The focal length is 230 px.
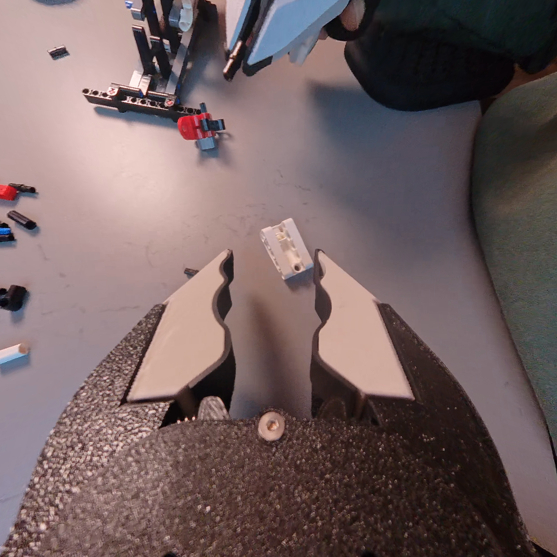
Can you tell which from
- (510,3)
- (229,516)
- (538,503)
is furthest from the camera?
(510,3)

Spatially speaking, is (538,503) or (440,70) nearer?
(538,503)

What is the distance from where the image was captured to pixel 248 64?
112 mm

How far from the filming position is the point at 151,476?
1.75 inches

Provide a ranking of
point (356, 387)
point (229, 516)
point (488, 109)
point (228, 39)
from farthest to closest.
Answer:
1. point (488, 109)
2. point (228, 39)
3. point (356, 387)
4. point (229, 516)

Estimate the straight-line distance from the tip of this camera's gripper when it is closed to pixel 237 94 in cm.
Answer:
18.7

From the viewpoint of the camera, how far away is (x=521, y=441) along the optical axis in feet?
0.491

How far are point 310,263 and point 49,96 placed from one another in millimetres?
275

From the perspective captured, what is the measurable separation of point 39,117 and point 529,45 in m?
0.467

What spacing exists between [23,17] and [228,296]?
38.3cm

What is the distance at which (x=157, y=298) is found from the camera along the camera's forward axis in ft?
0.527

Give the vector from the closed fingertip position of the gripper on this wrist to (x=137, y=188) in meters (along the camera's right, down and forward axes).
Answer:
(-0.112, -0.057, 0.034)

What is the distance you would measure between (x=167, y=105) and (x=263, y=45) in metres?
0.127

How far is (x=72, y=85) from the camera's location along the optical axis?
21.4 centimetres

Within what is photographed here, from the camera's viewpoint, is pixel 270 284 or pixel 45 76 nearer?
pixel 270 284

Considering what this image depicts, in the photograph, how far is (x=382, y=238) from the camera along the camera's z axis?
0.191 metres

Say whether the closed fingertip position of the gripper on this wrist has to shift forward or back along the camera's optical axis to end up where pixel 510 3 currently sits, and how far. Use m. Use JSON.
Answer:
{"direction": "forward", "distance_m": 0.052}

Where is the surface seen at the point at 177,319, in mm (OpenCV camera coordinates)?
(-37, 15, 86)

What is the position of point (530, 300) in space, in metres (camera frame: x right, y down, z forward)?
(0.161, 0.014, 0.150)

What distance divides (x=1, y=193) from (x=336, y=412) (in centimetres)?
25.7

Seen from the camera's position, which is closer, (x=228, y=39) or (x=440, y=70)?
(x=228, y=39)

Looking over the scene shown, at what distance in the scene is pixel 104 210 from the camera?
17.8cm

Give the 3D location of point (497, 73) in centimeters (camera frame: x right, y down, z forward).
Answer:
(23.0, -21.5, 24.6)

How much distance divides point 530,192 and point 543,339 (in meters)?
0.098

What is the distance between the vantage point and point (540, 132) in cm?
18.1

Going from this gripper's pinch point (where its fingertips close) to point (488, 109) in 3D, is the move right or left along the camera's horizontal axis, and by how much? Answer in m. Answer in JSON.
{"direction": "right", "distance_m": 0.224}

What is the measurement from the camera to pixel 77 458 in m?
0.050
